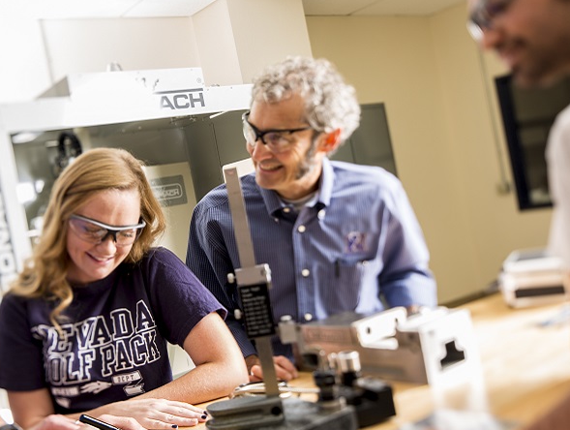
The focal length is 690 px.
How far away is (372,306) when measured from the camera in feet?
5.08

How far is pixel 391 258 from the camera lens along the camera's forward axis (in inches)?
61.5

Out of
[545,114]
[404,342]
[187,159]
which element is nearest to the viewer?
[545,114]

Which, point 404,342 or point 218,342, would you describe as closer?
point 404,342

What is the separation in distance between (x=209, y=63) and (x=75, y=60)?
31cm

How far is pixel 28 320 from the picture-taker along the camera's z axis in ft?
5.42

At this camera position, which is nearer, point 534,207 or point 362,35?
point 534,207

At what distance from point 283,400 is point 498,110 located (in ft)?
2.47

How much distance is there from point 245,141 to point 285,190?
0.48 ft

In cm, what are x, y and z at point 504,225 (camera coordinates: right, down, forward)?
(41, 2, 135)

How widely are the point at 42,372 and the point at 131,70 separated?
0.79 metres

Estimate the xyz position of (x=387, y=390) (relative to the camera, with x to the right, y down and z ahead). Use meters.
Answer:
(0.20, 0.35, 1.38)

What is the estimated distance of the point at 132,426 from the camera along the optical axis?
1.63m

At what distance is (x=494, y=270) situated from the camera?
1.37 metres

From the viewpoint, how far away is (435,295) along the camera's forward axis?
151 cm

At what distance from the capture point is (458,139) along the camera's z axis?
4.62 feet

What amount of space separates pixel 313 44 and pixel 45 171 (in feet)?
2.21

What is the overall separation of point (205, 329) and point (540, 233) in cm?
84

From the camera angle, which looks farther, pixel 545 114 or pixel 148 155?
pixel 148 155

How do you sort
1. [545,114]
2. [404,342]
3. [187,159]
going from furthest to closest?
[187,159]
[404,342]
[545,114]

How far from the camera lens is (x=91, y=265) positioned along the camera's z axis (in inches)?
67.8

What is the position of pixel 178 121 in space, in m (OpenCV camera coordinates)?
(-0.25, -0.22, 1.64)

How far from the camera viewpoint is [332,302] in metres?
1.58
